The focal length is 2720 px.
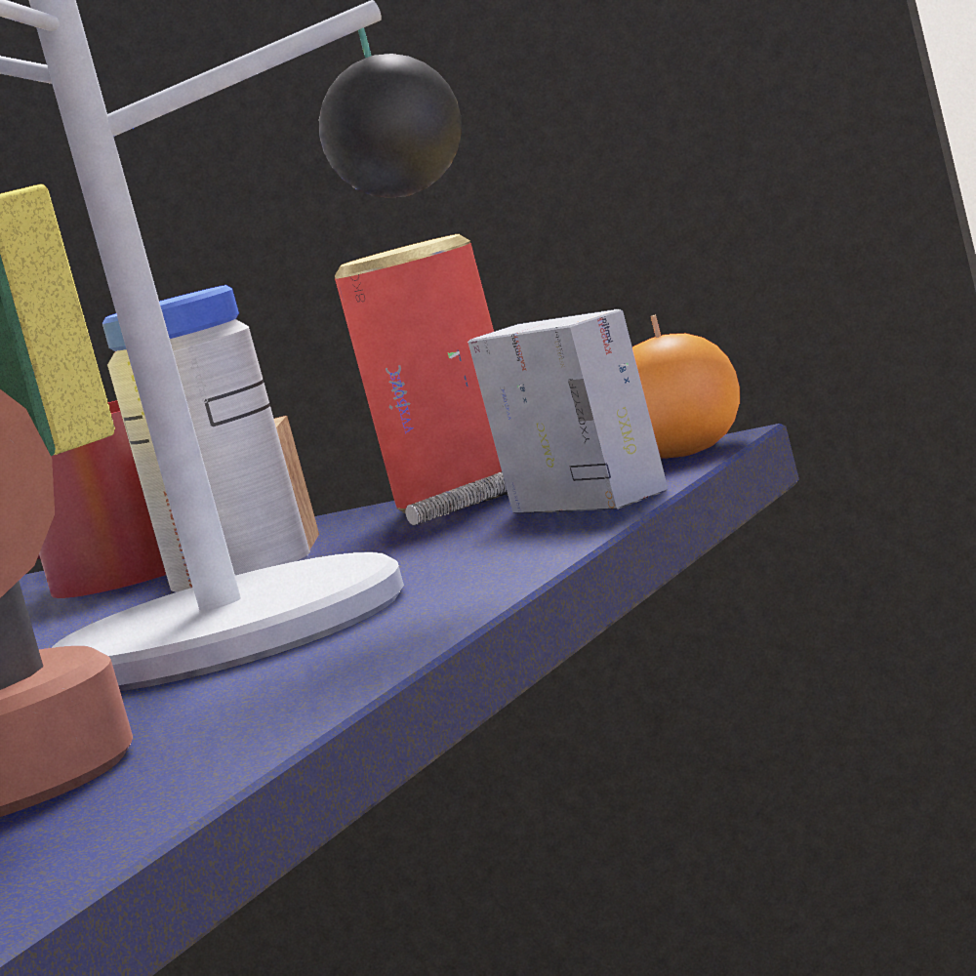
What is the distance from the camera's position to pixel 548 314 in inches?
66.45

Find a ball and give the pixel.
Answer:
(389, 126)

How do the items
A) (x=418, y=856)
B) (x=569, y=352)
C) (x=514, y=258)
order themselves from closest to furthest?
(x=569, y=352) < (x=514, y=258) < (x=418, y=856)

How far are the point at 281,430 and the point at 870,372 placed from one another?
0.478 metres

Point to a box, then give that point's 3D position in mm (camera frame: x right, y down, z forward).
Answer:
(568, 414), at (34, -31, 1145)

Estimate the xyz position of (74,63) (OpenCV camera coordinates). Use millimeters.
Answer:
(-157, -161, 1032)

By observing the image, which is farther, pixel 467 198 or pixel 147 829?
pixel 467 198

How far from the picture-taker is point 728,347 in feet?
5.401

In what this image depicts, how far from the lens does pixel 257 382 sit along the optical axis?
118.7 centimetres

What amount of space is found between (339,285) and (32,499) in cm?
43.5

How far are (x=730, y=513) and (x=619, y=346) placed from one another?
9.8 centimetres

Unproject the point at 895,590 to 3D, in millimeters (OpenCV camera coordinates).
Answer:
(246, 62, 1639)

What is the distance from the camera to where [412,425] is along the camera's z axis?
1.260 m

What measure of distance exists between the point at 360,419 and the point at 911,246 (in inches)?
15.05

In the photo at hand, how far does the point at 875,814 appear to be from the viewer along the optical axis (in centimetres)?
167.6

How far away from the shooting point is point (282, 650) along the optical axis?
100.5 centimetres

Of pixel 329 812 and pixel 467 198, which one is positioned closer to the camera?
pixel 329 812

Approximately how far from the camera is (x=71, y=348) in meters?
1.127

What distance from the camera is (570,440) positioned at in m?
1.149
